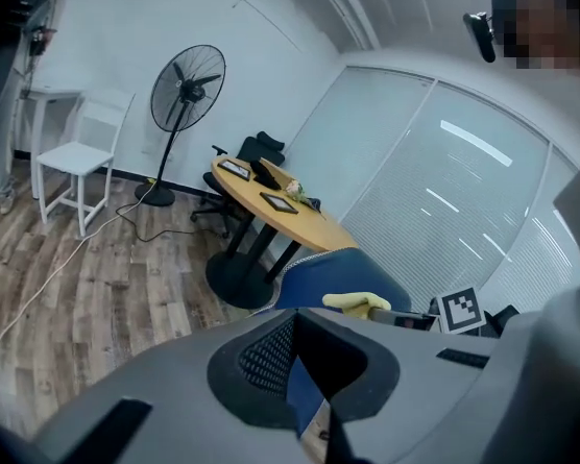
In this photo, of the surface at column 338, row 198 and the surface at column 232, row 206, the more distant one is the surface at column 232, row 206.
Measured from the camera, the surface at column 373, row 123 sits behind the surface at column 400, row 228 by 7 inches.
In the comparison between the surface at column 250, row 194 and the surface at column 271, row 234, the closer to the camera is the surface at column 250, row 194.
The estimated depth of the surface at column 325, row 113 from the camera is 57 inches.
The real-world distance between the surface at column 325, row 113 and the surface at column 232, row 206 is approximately 58 inches.
